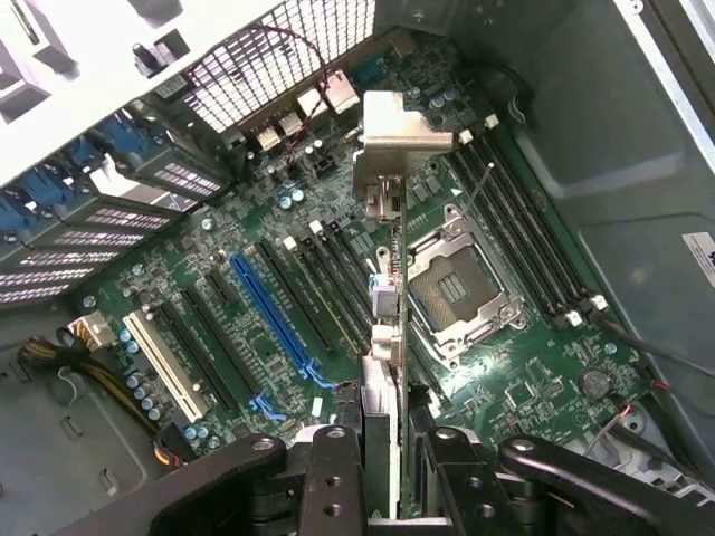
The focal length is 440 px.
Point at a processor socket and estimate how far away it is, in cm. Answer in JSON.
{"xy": [465, 296], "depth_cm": 30.9}
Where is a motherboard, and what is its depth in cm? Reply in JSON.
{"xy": [239, 315], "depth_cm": 31.0}
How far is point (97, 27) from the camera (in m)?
0.31
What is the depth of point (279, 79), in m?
0.25
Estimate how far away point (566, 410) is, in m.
0.32
